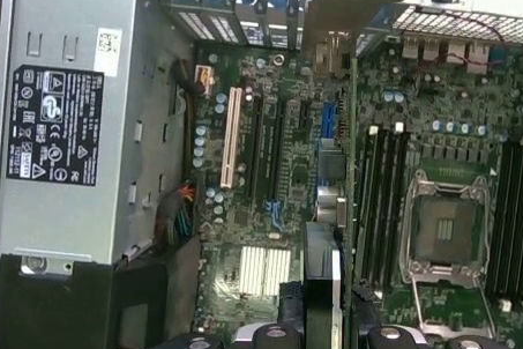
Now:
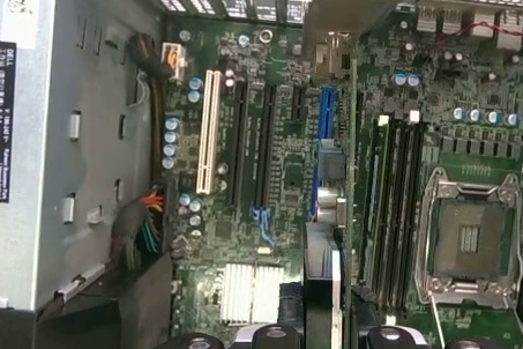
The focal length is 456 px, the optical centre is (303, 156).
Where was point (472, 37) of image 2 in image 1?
[448, 63]
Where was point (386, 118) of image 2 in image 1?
[375, 128]
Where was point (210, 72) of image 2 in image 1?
[233, 88]
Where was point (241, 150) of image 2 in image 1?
[257, 153]
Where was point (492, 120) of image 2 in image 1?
[464, 131]
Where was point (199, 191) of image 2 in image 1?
[222, 185]
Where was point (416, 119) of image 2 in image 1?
[400, 129]
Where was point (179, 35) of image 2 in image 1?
[208, 58]
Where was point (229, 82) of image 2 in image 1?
[248, 97]
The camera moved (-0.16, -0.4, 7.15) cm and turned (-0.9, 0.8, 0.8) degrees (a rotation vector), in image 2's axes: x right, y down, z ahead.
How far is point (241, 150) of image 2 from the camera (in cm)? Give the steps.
In image 1: (257, 153)
Lens distortion: small
With the camera's turn undone = (257, 153) rotated by (0.9, -0.8, -0.8) degrees = (250, 147)
Disparity in x = 250 - 241 = 9 px, too small to triangulate
Depth ≈ 32.6 cm
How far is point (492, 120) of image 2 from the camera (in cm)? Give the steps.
In image 1: (464, 131)
Lens distortion: small
With the camera's turn undone = (464, 131) rotated by (0.9, -0.8, -0.8) degrees = (457, 122)
Disparity in x = 457 - 492 = -35 px
Pixels from centre = 457 - 303 = 154 px
Depth = (focal length × move right - pixels from centre × move ahead) / disparity = (456 × (-0.16) - 154 × 7.15) / (-35) = (-72.96 - 1101.1) / (-35) = -1174.06 / (-35) = 33.5 cm
